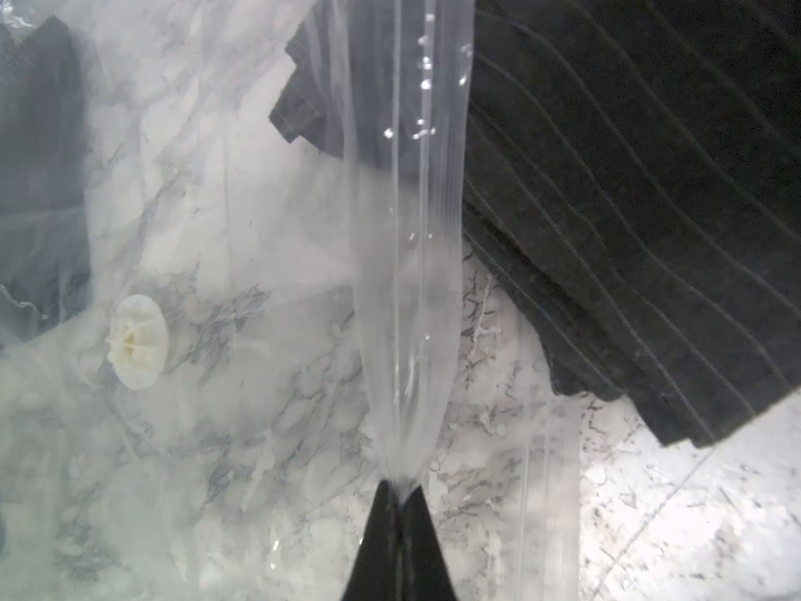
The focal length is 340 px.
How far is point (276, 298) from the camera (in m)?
0.177
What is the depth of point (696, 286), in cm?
9.3
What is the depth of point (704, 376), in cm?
9.3
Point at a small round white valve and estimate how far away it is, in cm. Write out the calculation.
Position in the image: (138, 329)
Edges: (130, 388), (144, 295)
Size in pixels = √((144 − 130)² + (388 − 295)²) = 94 px
Actual size ≈ 5.4 cm
Distance = focal length × actual size ÷ size in pixels = 340 × 5.4 ÷ 94 = 19.5 cm
